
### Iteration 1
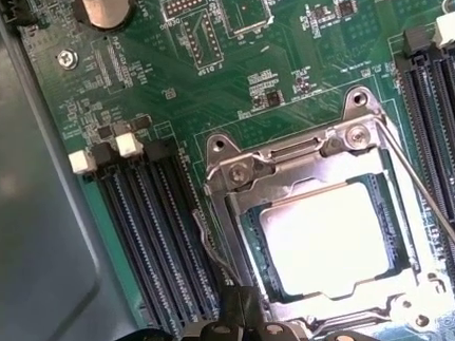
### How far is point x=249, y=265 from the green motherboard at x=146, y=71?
0.090m

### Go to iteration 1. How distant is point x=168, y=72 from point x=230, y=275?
0.089m


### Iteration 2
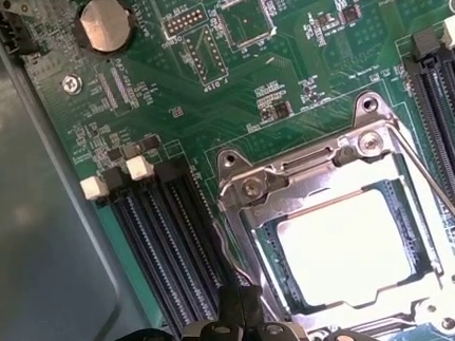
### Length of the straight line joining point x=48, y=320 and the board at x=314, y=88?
0.124m


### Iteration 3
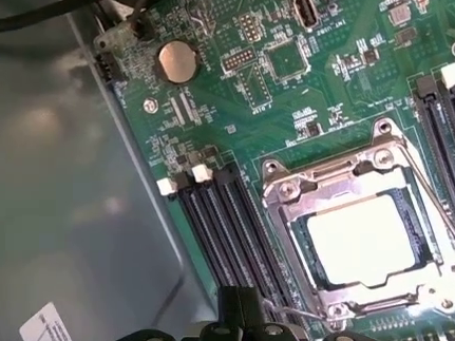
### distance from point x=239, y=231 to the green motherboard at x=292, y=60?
0.091m

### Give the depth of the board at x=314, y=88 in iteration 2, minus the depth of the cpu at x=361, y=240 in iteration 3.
-0.048m

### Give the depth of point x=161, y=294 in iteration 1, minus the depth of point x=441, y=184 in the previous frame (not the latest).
0.026m

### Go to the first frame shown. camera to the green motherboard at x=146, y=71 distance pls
0.165m

